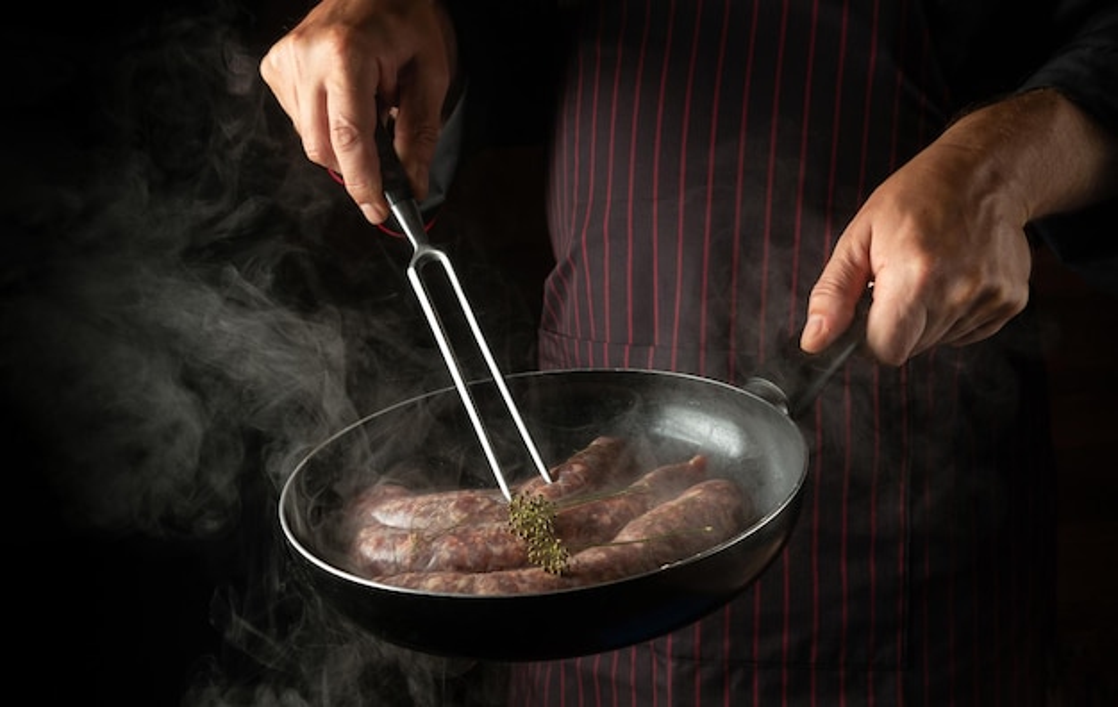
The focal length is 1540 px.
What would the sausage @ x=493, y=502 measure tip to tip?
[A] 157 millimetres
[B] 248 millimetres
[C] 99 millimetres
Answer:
A
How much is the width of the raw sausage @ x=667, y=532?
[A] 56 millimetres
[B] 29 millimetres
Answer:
B
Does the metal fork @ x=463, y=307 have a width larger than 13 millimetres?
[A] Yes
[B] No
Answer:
A
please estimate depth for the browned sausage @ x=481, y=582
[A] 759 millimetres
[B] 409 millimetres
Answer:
A
